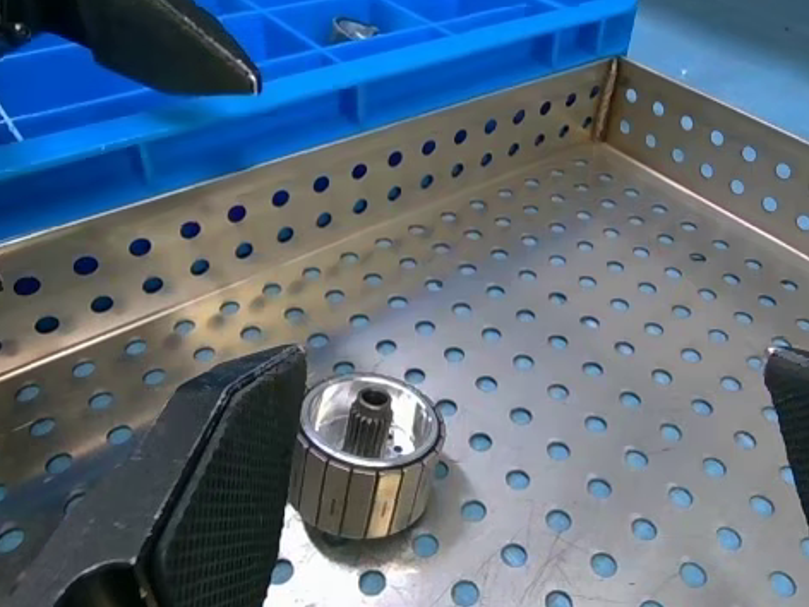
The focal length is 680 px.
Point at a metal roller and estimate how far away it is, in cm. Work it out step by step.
Position in the image: (372, 432)
Edge pixels: (352, 536), (381, 376)
Span in the image = √((381 − 352)² + (536 − 376)²) = 163 px
True span ≈ 3.6 cm
Distance = focal length × true span / span in the image = 680 × 3.6 / 163 = 15.0 cm
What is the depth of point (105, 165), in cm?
18.5
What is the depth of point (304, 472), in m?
0.148
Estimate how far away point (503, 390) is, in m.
0.197
